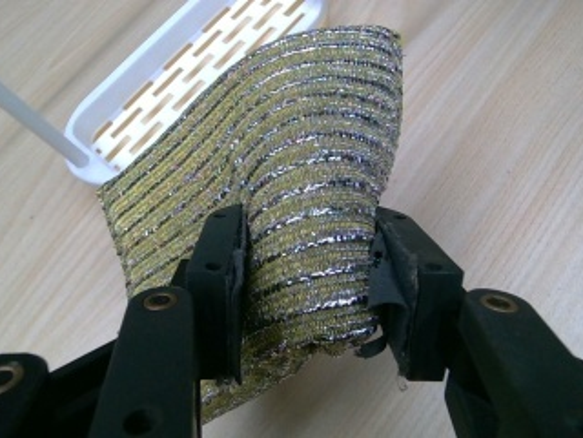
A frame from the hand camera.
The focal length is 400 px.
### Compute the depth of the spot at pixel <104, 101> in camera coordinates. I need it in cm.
20.7

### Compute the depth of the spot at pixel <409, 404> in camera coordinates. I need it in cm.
14.9

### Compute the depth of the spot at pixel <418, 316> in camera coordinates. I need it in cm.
7.7

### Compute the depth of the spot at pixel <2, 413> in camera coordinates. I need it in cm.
4.9

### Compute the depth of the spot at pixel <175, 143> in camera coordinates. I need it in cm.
12.7

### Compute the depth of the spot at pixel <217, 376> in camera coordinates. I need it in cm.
7.8

